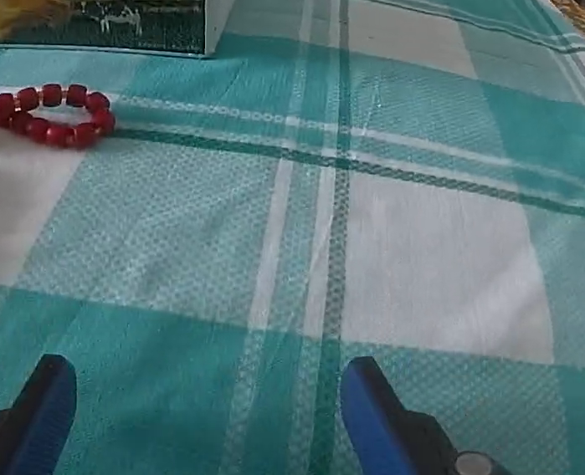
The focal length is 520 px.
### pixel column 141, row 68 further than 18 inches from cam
No.

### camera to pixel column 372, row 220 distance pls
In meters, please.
0.181 meters.

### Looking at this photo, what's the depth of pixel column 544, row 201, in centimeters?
20.5 centimeters.

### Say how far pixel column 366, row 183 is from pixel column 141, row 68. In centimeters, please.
11.9 centimeters.

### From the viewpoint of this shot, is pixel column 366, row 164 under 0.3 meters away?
Yes.

